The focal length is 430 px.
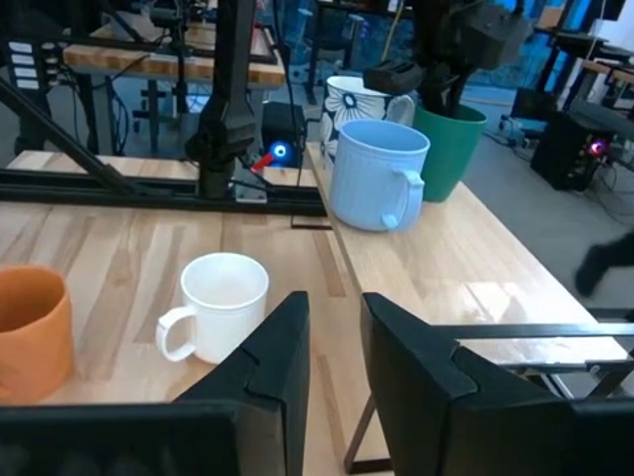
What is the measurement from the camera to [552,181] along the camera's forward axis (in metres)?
3.378

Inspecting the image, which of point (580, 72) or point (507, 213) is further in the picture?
point (580, 72)

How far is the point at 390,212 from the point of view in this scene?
399 mm

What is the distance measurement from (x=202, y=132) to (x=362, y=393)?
1.388ft

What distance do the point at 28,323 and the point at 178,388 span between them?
15.4cm

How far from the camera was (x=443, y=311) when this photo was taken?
1.129ft

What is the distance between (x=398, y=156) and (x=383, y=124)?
0.257 feet

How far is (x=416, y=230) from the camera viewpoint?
0.446 metres

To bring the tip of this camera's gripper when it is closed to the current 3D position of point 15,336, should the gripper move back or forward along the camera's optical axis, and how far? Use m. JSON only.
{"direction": "forward", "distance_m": 0.213}

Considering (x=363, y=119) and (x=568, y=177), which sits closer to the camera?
(x=363, y=119)

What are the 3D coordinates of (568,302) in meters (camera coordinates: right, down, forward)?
(0.219, 0.056, 0.379)

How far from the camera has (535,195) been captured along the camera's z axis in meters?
3.163

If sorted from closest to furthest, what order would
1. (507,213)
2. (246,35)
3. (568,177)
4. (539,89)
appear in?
(246,35), (507,213), (568,177), (539,89)

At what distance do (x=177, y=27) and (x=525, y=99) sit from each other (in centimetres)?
363.9

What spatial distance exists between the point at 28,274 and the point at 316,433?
0.301 m

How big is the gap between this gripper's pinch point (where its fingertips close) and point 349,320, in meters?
0.432

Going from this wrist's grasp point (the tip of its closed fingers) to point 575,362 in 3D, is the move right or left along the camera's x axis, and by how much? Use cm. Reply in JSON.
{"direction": "right", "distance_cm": 18.2}

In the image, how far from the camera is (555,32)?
11.761 ft

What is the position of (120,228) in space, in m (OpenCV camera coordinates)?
(-0.288, -0.015, 0.620)

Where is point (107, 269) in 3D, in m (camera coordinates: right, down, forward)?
(-0.270, 0.040, 0.543)

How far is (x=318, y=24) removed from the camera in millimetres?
4196

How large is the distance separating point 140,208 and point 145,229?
6.1 cm

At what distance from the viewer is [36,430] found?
3.4 centimetres

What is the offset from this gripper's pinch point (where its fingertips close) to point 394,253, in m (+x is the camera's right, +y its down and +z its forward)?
(0.065, -0.004, 0.295)

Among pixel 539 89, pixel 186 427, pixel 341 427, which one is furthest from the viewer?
pixel 539 89

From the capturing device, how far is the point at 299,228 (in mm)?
693

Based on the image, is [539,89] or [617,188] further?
[539,89]
